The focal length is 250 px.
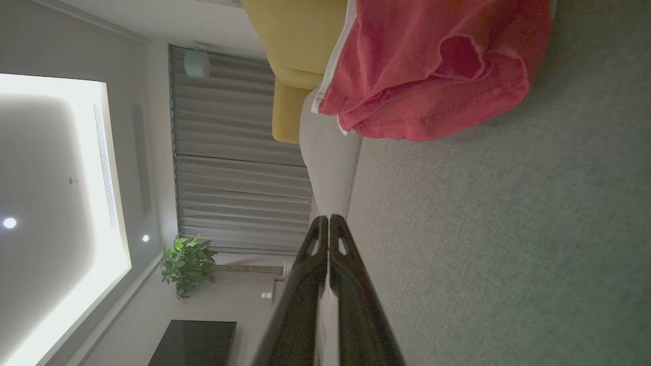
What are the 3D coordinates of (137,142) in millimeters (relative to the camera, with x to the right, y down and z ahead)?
(-2323, -755, 3027)

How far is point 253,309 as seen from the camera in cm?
300.1

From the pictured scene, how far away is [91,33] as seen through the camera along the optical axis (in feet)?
6.922

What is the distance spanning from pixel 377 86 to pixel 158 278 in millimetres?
4053

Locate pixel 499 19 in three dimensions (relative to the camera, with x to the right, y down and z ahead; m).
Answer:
(0.074, -0.079, 0.103)

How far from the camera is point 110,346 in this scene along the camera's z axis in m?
2.394

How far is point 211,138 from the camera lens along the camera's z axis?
3429 mm

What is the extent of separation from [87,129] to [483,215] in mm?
3186

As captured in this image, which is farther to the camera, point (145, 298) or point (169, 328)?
point (145, 298)

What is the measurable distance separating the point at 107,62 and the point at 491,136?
3.423 m

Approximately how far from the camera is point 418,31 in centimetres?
12.9

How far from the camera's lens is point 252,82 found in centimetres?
323.8

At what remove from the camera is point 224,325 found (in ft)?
8.853

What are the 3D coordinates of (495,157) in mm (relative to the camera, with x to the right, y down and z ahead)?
(96, -26, 141)

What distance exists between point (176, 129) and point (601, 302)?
4019mm

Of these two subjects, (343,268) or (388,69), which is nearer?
(343,268)

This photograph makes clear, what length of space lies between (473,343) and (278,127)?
9.073 feet

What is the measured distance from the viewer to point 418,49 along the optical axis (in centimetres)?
12.5

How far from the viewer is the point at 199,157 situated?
3496 millimetres

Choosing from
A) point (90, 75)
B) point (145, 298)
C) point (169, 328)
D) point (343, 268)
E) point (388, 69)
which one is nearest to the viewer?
point (343, 268)

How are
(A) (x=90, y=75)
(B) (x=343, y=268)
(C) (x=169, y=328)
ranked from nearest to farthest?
1. (B) (x=343, y=268)
2. (A) (x=90, y=75)
3. (C) (x=169, y=328)

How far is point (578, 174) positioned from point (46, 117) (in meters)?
2.881
